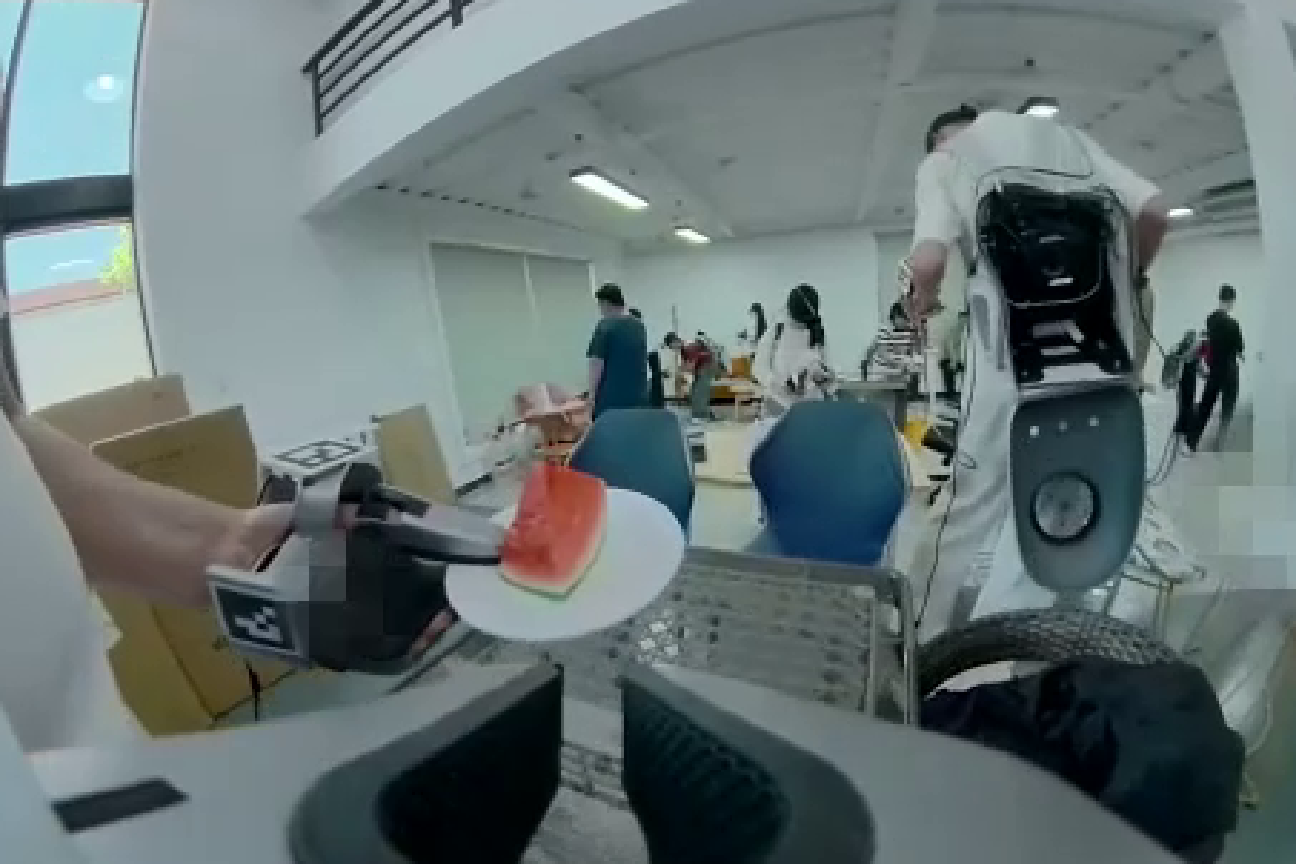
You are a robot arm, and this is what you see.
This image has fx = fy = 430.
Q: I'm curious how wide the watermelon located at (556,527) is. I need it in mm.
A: 56 mm
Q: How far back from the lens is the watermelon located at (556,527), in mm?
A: 250 mm
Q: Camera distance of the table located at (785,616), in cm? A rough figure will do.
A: 61 cm
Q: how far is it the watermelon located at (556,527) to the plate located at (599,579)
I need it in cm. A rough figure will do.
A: 4 cm
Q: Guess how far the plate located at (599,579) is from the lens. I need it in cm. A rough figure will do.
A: 25 cm
